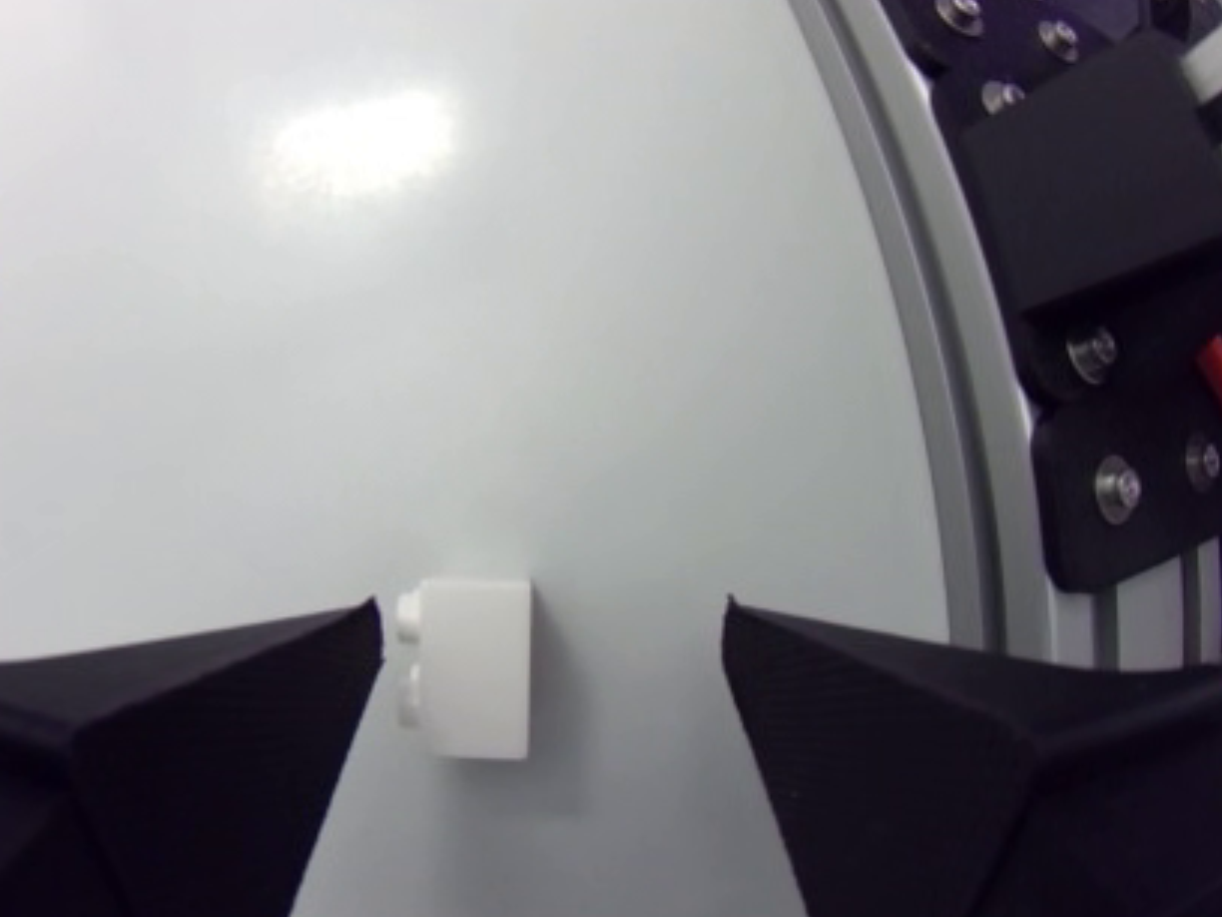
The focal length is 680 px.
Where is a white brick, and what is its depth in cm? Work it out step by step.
Location: (468, 666)
Endpoints: (408, 669), (531, 669)
Size in the image = 531 − 408 = 123 px
True size ≈ 2.1 cm
Distance from the camera = focal length × true size / size in the image = 680 × 2.1 / 123 = 11.6 cm
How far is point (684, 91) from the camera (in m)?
0.163
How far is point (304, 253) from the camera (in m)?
0.152
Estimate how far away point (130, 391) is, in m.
0.145
